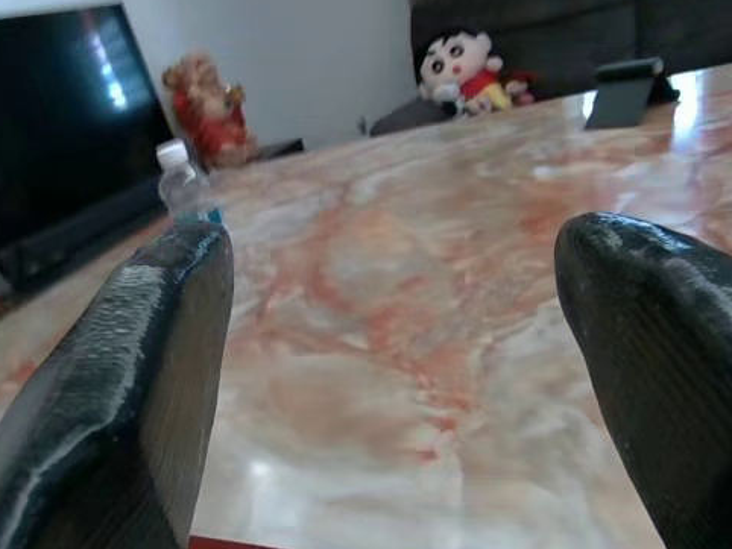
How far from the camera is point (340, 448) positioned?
0.329 m

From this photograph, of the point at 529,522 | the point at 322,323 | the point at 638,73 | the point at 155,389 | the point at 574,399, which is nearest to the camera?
the point at 155,389

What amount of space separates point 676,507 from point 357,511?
230 millimetres

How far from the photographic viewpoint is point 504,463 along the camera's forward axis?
0.952ft

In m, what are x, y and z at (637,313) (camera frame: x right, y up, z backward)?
(0.033, -0.005, -0.078)

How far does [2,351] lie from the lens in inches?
24.07

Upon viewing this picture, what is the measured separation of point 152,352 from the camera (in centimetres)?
6.0

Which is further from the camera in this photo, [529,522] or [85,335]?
[529,522]

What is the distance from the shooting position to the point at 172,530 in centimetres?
6.7

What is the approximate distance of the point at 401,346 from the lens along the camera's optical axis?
40.8cm

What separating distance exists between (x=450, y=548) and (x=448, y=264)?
0.281 m

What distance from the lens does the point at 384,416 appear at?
13.55 inches

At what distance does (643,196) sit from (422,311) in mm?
228

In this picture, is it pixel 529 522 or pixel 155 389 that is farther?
pixel 529 522

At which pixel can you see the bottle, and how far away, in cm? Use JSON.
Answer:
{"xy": [186, 185], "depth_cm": 62.0}

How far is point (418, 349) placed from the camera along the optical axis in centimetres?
39.8

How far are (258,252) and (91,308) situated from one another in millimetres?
608

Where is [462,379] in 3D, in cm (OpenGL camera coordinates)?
(5.4, -6.0, -35.7)
